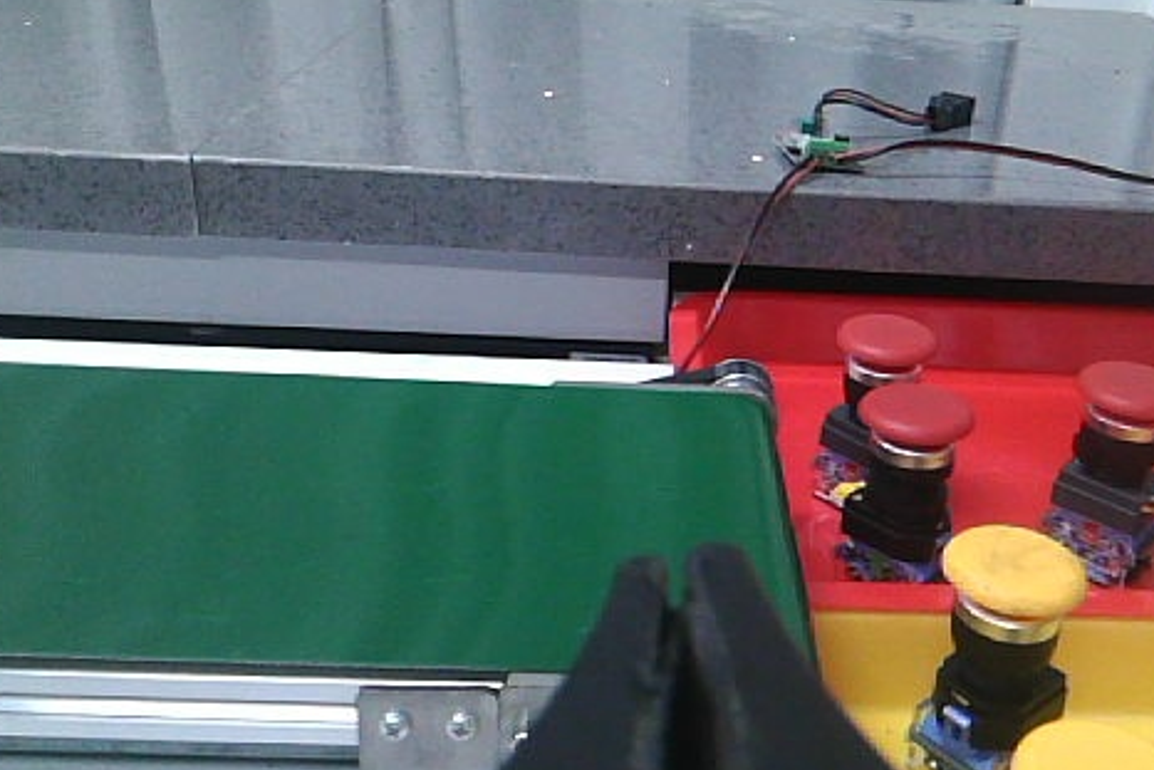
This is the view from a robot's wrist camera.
Is the width of the red button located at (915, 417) too great for fingers that open to 2.5 inches?
no
Give the horizontal direction the red button has to move in to be centred in the image.
left
